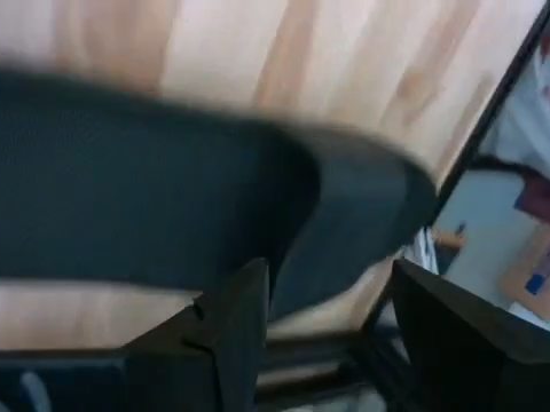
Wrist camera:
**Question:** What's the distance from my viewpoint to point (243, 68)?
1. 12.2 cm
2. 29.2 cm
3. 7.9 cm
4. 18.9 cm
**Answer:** 4.

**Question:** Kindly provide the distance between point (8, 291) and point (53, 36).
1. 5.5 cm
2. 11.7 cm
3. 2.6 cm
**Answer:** 2.

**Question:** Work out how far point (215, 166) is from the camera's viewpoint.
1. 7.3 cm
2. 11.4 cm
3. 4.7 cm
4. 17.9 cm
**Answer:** 4.

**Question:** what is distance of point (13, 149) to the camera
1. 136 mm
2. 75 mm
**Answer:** 1.

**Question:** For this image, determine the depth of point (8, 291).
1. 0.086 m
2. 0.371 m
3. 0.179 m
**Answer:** 3.

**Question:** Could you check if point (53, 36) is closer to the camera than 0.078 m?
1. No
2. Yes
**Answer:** 1.

